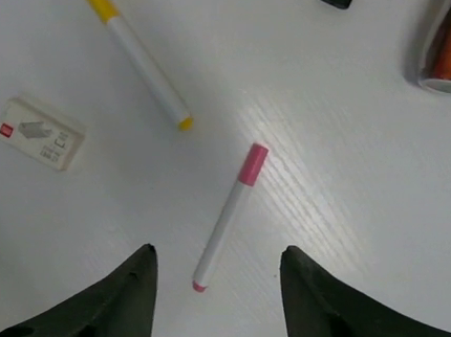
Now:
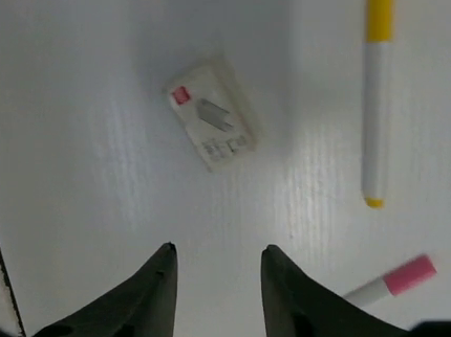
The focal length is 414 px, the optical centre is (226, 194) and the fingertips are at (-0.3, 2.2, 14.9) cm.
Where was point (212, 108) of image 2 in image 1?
[31, 126]
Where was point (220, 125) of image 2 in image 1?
[43, 134]
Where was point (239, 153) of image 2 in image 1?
[67, 145]
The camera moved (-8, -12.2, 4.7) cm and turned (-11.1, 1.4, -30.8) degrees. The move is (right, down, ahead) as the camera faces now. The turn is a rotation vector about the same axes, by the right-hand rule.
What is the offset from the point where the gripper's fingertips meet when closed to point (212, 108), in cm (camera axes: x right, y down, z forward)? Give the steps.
Same point in image 1: (31, 126)
Lens distortion: small
Without the rotation = (31, 126) rotated by (11.1, -1.4, 30.8) degrees = (94, -62)
Parallax in y = -62 - 108 = -170 px
Pixels from centre = -62 - 194 = -256 px
Depth = (focal length × move down - pixels from centre × move ahead) / parallax = (414 × (-12.2) - (-256) × 4.7) / (-170) = (-5050.8 - (-1203.2)) / (-170) = -3847.6 / (-170) = 22.6 cm
Right of the camera = (x - centre x) × depth / focal length = (212 - 226) × 22.6 / 414 = -0.8 cm
Down from the camera = (y - centre y) × depth / focal length = (108 - 194) × 22.6 / 414 = -4.7 cm
From the fingertips = (right, down, depth) - fingertips = (-0.8, -4.7, 22.6) - (-0.3, 2.2, 14.9) = (-0.5, -6.9, 7.7) cm
Between the fingers? no
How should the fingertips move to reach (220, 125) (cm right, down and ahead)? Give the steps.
Same point in image 1: (43, 134)
Lens distortion: small
Without the rotation = (43, 134) rotated by (11.1, -1.4, 30.8) degrees = (101, -46)
Parallax in y = -46 - 125 = -171 px
Pixels from centre = -46 - 194 = -240 px
Depth = (focal length × move down - pixels from centre × move ahead) / parallax = (414 × (-12.2) - (-240) × 4.7) / (-171) = (-5050.8 - (-1128)) / (-171) = -3922.8 / (-171) = 22.9 cm
Right of the camera = (x - centre x) × depth / focal length = (220 - 226) × 22.9 / 414 = -0.3 cm
Down from the camera = (y - centre y) × depth / focal length = (125 - 194) × 22.9 / 414 = -3.8 cm
From the fingertips = (right, down, depth) - fingertips = (-0.3, -3.8, 22.9) - (-0.3, 2.2, 14.9) = (0.0, -6.0, 8.0) cm
Between the fingers? no
